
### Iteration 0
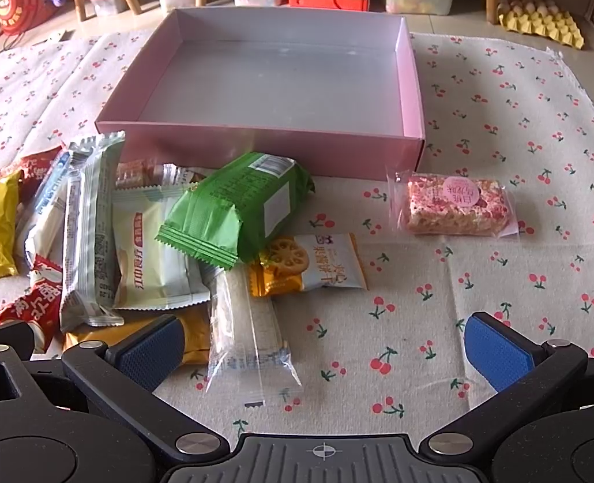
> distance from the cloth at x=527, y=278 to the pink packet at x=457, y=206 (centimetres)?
6.9

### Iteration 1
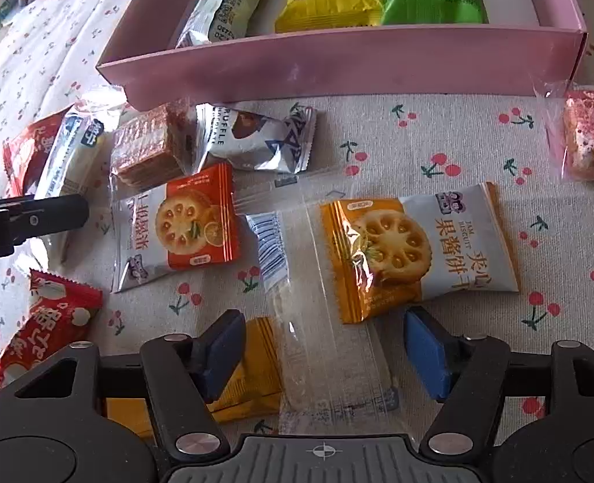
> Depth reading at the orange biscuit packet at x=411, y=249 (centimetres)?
14.9
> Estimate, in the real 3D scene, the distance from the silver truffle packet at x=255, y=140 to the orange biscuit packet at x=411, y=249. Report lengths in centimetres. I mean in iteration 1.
8.8
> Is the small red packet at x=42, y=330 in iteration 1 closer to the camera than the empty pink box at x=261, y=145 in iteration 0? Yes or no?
yes
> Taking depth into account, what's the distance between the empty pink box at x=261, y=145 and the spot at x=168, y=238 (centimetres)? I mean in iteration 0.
10.4
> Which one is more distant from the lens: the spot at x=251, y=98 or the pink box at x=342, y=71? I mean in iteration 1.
spot at x=251, y=98
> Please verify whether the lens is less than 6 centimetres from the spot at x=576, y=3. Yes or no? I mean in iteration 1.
no
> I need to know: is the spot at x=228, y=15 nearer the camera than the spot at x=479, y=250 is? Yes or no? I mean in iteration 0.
no
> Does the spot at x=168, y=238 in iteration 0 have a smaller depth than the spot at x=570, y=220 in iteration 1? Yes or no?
no
